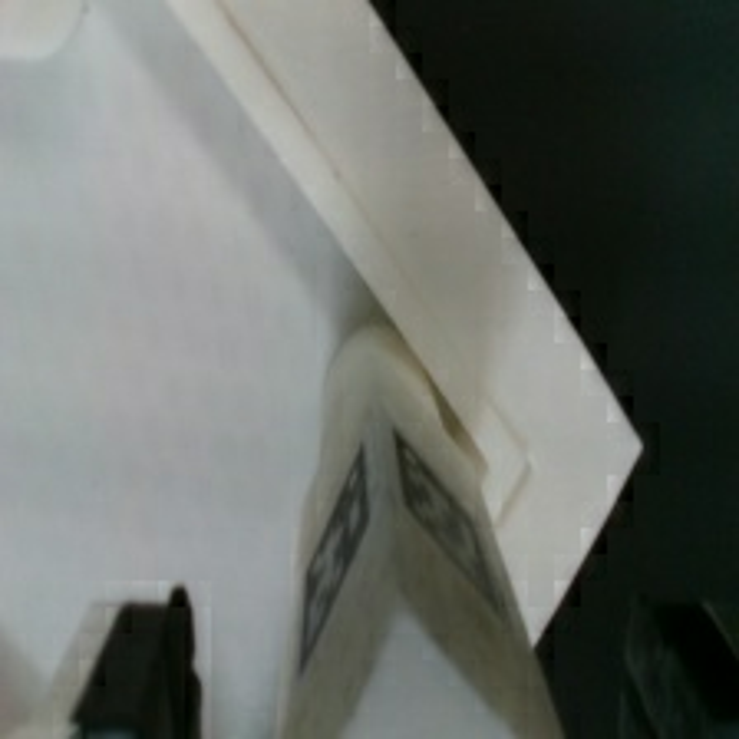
From where this photo was taken, how far away is the surface at (255, 258)?
=> 14.8 cm
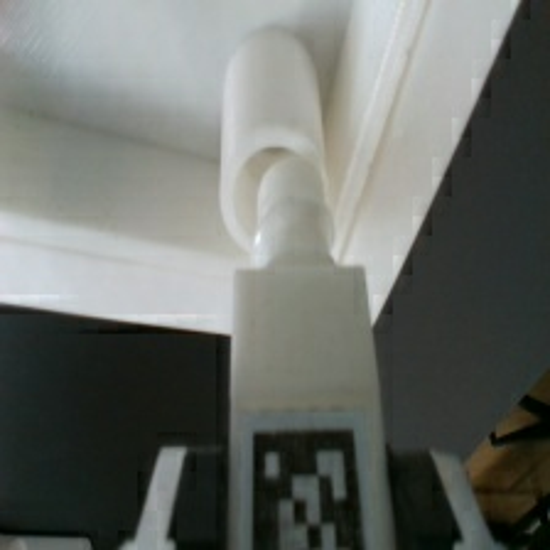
From where this photo was taken, how far away is the surface at (3, 141)?
=> 12.5 cm
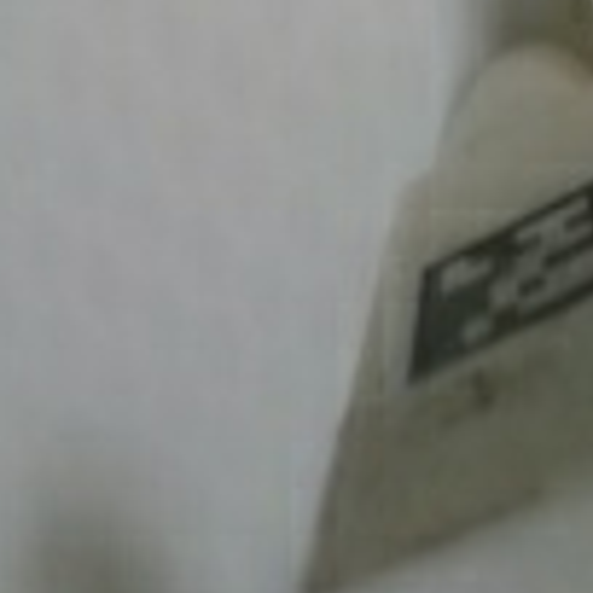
From where this photo was taken, how far away is the surface at (311, 72)?
=> 14.7 cm
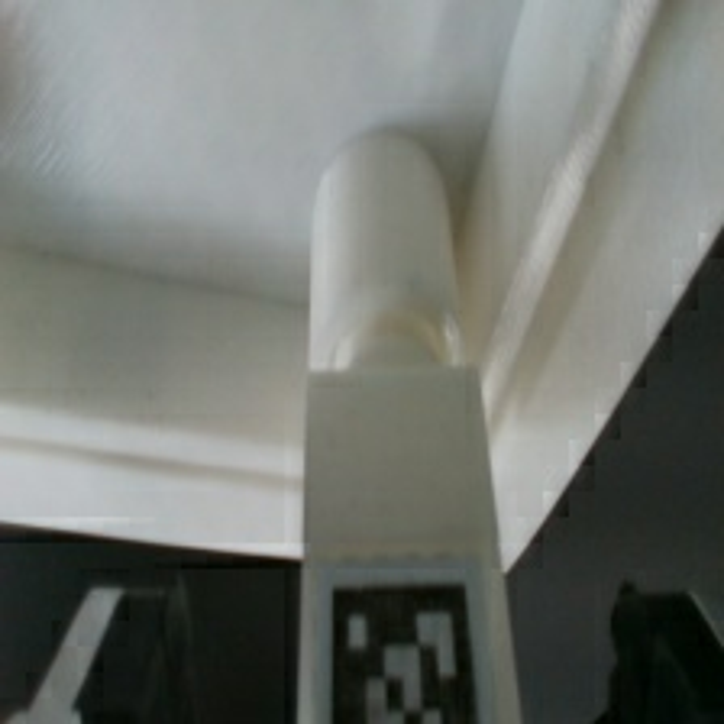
From where this photo was taken, how far away is the surface at (450, 30)?
=> 10.4 cm
